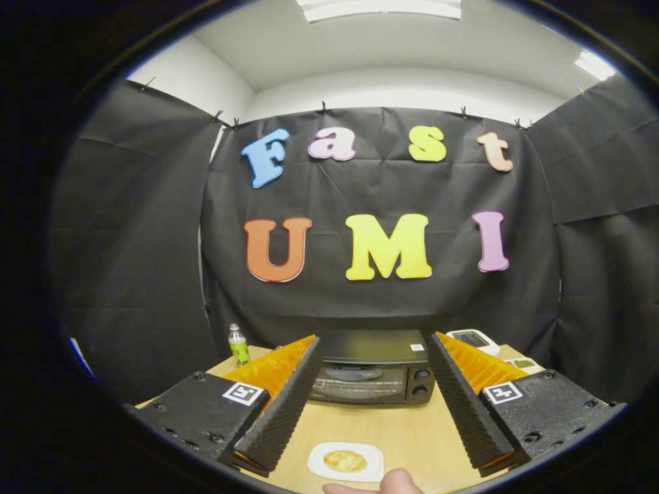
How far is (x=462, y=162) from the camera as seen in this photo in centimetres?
85.4

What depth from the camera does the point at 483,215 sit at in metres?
0.78

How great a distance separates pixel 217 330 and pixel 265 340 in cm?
28.6

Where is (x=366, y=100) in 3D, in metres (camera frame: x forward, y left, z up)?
(1.044, -0.157, 1.026)

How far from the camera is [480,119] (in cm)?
86.9

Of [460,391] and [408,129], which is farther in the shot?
[408,129]

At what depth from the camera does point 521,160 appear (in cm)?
74.9

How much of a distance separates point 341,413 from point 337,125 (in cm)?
136.1

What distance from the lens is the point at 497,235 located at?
748 millimetres

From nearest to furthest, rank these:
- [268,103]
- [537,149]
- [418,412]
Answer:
[418,412] < [537,149] < [268,103]

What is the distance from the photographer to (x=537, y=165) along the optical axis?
2.360ft

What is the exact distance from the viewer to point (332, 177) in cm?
96.0

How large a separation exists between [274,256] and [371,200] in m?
0.49

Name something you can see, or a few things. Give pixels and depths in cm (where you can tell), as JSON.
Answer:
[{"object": "black toaster oven", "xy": [371, 374], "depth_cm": 39.4}, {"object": "white plate", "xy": [346, 461]}, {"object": "wooden table", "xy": [406, 432]}]

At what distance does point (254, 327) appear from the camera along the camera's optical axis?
89.1 centimetres

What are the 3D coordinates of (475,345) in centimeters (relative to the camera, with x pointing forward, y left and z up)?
(44.4, -37.9, -31.4)

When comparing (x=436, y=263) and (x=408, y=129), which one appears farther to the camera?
(x=408, y=129)

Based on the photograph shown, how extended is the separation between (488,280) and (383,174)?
0.71m
